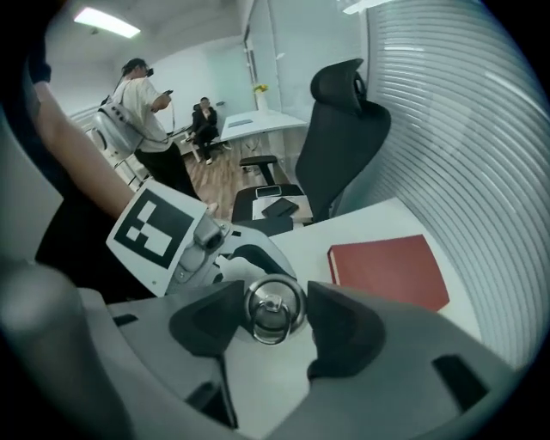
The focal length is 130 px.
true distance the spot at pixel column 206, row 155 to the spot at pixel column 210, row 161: 14 cm
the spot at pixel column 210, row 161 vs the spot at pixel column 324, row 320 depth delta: 225 cm
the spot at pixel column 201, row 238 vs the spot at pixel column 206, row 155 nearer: the spot at pixel column 201, row 238
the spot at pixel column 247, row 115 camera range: 115 cm
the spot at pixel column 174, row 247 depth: 9 cm
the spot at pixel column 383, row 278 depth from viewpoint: 17 cm
